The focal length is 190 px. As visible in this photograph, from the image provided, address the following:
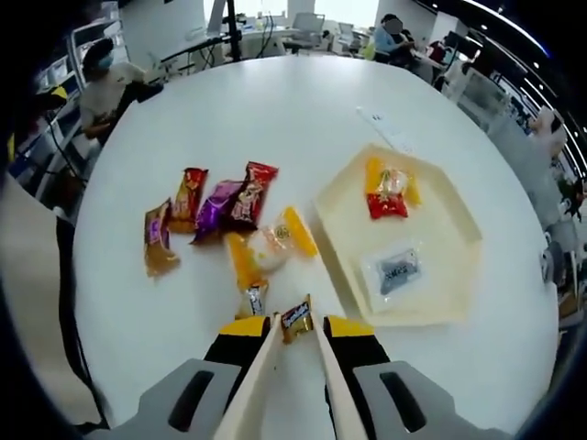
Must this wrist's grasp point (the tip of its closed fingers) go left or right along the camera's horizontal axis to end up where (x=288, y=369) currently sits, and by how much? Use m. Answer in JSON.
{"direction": "left", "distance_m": 0.018}

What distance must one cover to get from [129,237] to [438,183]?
402 mm

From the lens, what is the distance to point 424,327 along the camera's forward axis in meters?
0.147

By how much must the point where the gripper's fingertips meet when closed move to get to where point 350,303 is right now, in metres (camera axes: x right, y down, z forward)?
(0.037, 0.015, 0.032)

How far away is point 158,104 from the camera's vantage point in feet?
1.091

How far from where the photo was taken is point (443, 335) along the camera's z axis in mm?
141

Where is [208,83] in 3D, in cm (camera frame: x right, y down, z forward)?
(-22.9, -37.1, 36.7)

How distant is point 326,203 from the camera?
0.195 m

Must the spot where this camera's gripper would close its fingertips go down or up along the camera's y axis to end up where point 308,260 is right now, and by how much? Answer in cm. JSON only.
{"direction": "up", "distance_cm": 2.4}

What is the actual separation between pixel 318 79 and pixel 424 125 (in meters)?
0.272

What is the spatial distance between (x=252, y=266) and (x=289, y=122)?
228mm

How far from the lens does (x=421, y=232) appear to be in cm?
18.8

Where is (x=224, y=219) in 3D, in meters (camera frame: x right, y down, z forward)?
(-0.068, -0.006, 0.174)

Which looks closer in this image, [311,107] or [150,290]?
[150,290]

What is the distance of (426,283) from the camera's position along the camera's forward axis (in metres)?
0.159

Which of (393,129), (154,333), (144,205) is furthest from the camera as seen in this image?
(393,129)

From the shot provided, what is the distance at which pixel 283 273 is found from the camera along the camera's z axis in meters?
0.169

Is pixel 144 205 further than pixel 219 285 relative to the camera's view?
Yes

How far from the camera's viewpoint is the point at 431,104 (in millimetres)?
400

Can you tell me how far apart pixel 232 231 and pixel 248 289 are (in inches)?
2.14

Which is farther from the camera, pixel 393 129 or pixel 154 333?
pixel 393 129

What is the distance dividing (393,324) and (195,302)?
0.178 m

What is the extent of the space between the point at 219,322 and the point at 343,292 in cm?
11.4

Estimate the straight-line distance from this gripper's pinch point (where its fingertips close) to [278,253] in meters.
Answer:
0.055

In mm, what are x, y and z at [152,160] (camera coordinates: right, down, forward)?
(-227, -103, 232)

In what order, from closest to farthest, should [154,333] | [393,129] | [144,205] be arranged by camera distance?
[154,333], [144,205], [393,129]

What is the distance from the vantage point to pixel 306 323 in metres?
0.131
